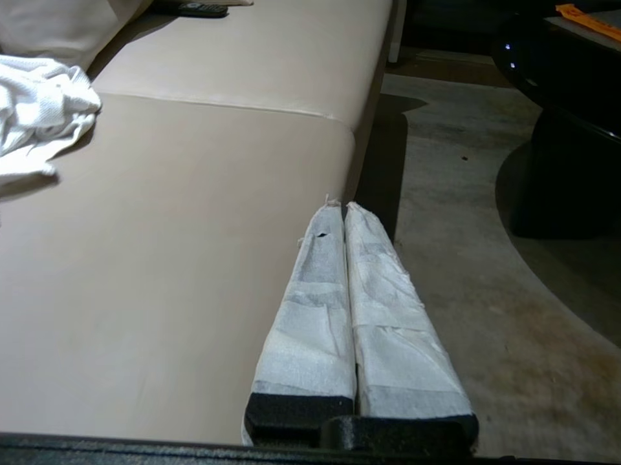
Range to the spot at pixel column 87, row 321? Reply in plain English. 34.7 cm.
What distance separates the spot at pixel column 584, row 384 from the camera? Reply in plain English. That's 79.9 cm.
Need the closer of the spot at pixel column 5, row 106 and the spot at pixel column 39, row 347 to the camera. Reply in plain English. Going with the spot at pixel column 39, row 347.
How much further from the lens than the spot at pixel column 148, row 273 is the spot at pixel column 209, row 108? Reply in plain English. The spot at pixel column 209, row 108 is 27.2 cm farther back.
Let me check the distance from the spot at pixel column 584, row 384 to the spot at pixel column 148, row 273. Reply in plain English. Estimated: 82.8 cm.
